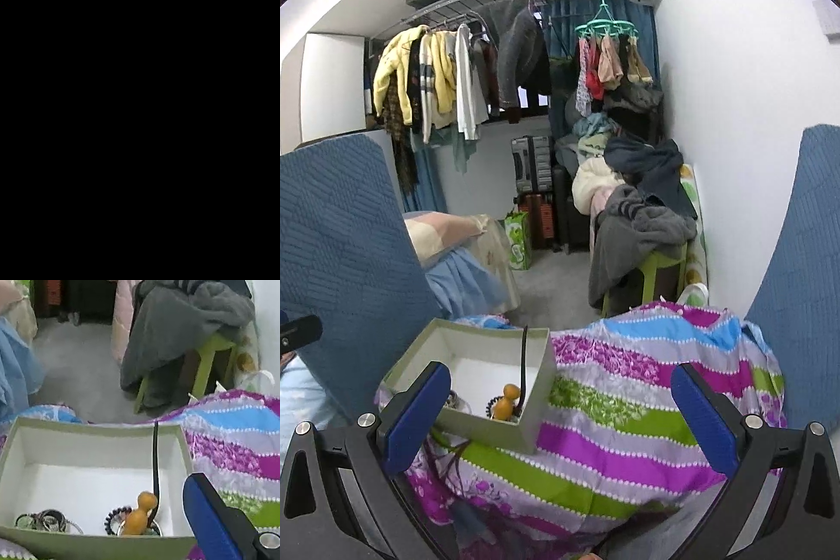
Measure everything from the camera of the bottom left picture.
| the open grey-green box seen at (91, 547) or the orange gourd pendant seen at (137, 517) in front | the open grey-green box |
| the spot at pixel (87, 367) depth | 1493 millimetres |
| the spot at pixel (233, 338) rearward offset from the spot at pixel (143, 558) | 575 millimetres |
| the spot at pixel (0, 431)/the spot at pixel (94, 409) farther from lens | the spot at pixel (94, 409) |
